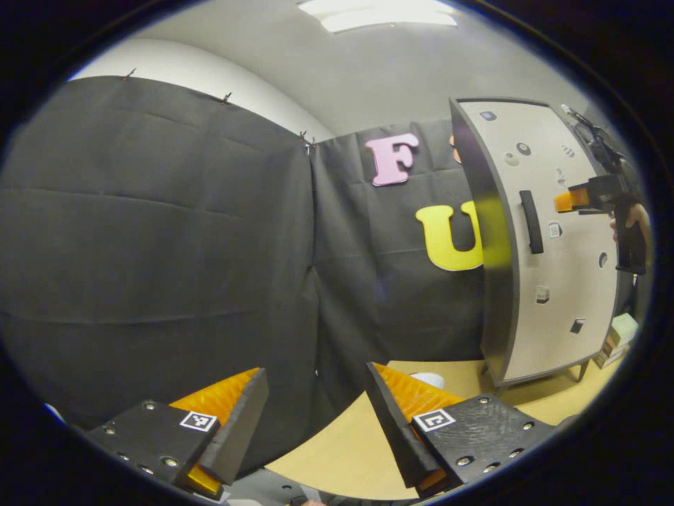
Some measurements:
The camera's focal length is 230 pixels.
| pixel <317, 100> to pixel <147, 136> depth separation | 1646 mm |
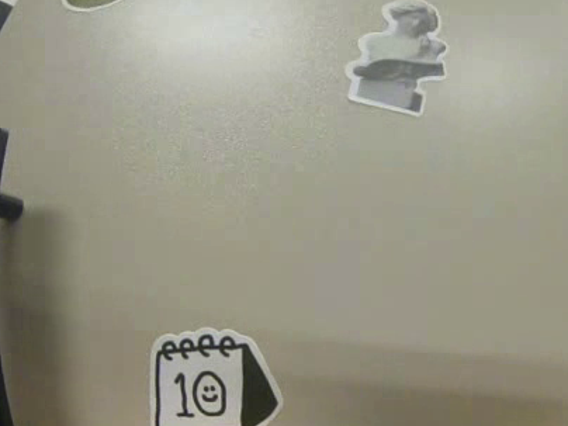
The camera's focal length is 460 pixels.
| pixel <340, 111> to pixel <446, 360> depth separation | 21 mm |
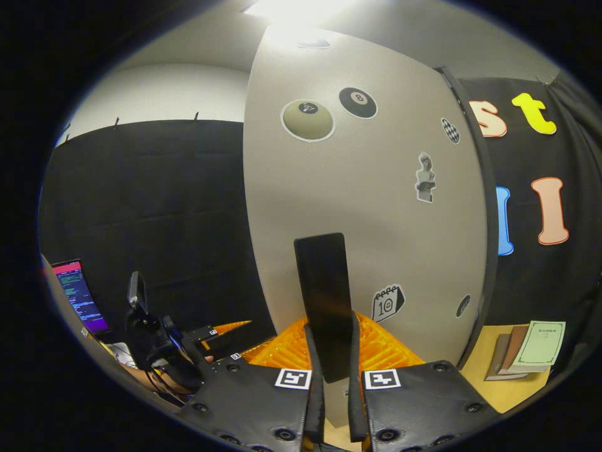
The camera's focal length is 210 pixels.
| pixel <197, 238> to pixel <328, 185> depth separation | 620 mm |
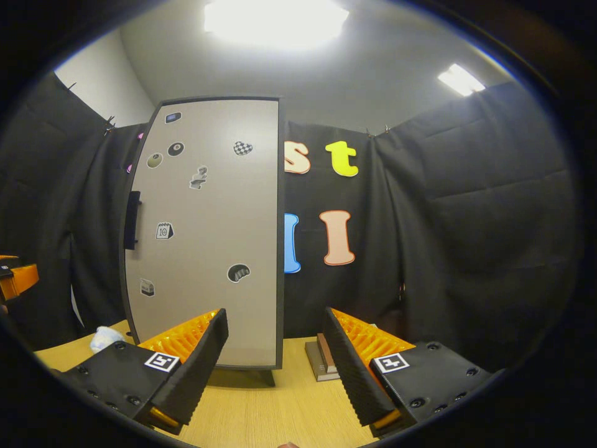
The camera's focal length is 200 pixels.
| pixel <327, 242> to pixel <194, 366> depth separation | 986 mm |
